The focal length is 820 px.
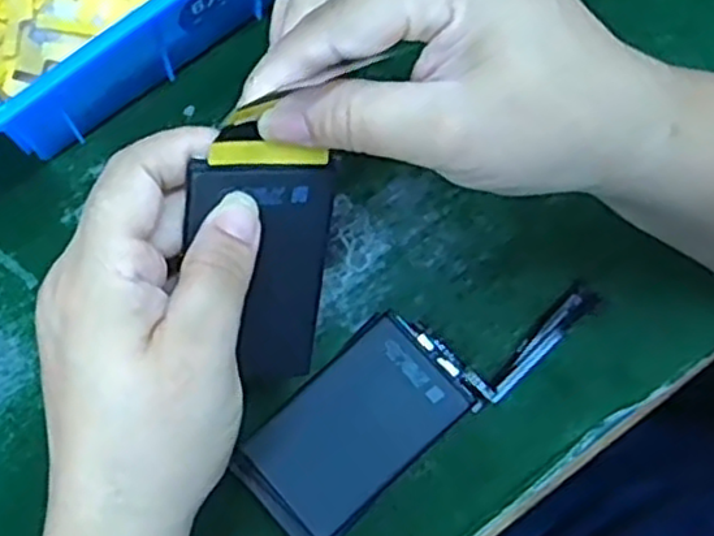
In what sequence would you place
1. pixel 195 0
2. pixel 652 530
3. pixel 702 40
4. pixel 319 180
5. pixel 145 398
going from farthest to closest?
pixel 702 40 > pixel 195 0 > pixel 652 530 > pixel 319 180 > pixel 145 398

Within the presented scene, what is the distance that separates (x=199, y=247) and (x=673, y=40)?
24.9cm

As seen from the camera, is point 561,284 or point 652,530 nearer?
point 652,530

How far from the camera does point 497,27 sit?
21.0 cm

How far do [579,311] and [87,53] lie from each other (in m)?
0.219

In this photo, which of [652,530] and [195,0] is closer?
[652,530]

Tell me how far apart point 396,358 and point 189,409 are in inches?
4.79

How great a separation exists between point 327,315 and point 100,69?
13.3 cm

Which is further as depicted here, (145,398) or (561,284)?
(561,284)

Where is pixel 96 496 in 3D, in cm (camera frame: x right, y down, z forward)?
(-6.8, 6.0, 20.9)

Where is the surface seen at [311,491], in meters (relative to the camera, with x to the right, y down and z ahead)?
(-0.017, 0.083, 0.303)

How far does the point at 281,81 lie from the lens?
228mm

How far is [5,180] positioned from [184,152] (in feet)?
0.474

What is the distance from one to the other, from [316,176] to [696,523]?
0.165m

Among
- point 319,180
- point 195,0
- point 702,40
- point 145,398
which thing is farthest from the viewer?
point 702,40

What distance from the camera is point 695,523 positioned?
0.913 feet

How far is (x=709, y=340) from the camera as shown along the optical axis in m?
0.346

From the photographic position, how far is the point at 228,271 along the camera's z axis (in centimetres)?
23.1

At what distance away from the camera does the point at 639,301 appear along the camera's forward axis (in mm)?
346

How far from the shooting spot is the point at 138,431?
20.6 cm

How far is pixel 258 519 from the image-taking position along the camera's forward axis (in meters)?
0.308

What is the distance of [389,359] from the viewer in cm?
31.6

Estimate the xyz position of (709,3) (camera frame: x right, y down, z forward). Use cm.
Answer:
(15.3, -11.7, 38.1)
